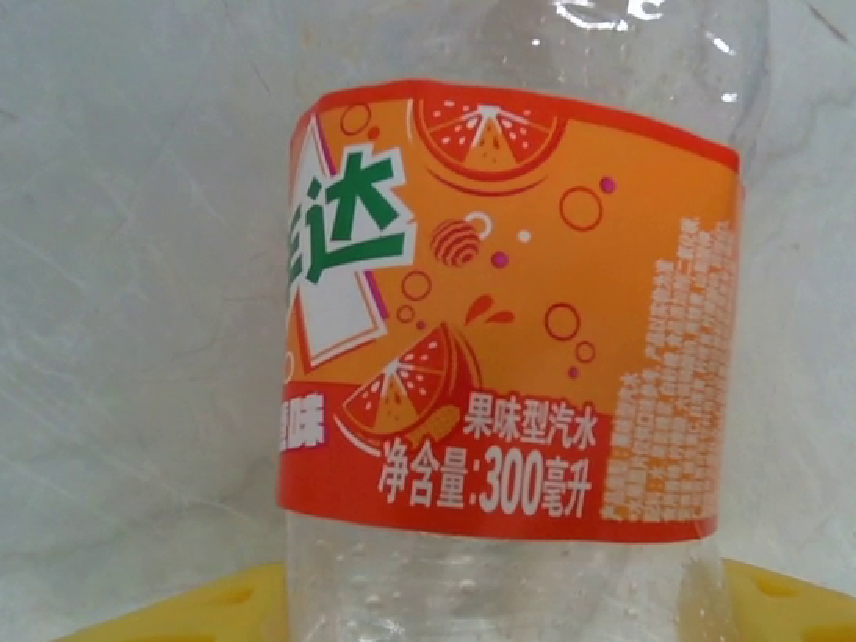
The orange-label bottle width?
1) 2 inches
2) 4 inches
-> 1) 2 inches
